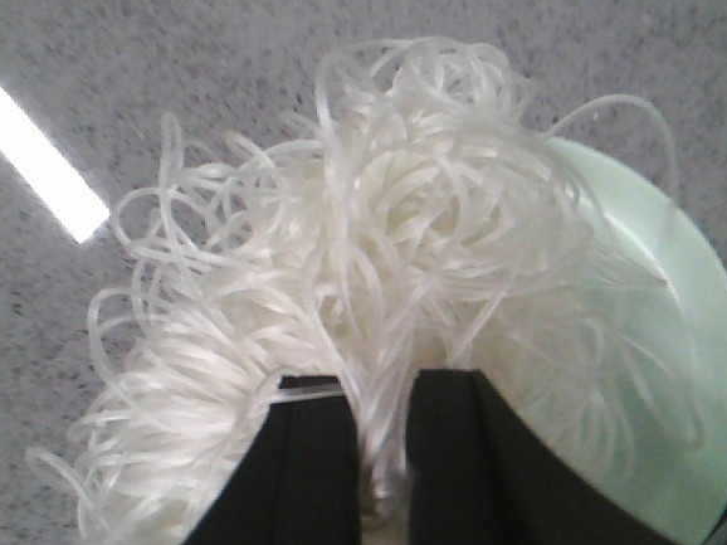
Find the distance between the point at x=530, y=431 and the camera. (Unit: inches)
3.8 inches

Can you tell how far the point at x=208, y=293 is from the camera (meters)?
0.165 meters

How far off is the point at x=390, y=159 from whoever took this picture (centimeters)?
15.3 centimeters

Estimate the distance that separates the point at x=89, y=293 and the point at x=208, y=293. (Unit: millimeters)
142 millimeters

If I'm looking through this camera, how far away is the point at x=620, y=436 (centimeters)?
21.3 centimeters

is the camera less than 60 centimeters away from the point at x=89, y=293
Yes

